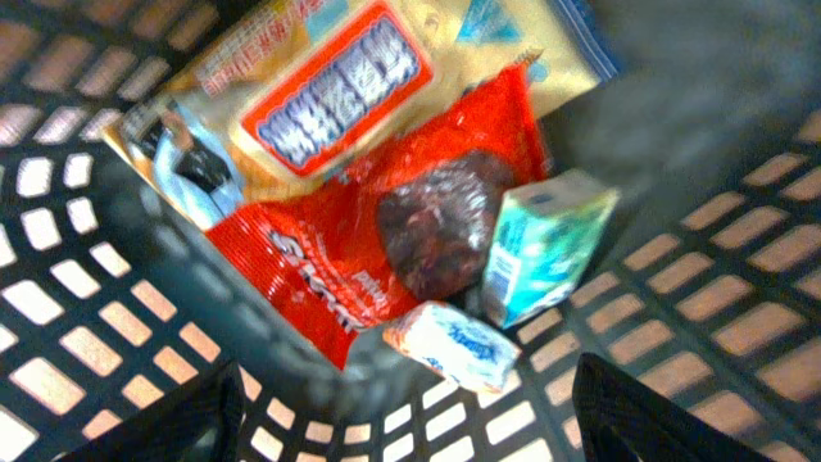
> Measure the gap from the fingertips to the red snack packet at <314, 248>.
The gap from the gripper tips to the red snack packet at <314, 248> is around 113 mm.
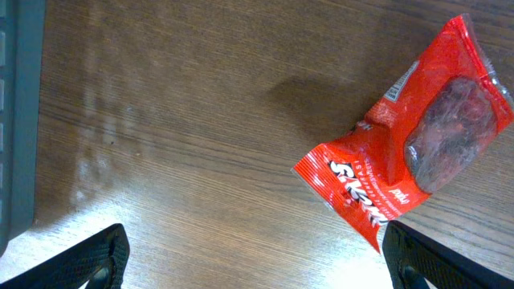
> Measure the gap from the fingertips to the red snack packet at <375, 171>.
The gap from the gripper tips to the red snack packet at <375, 171> is around 121 mm.
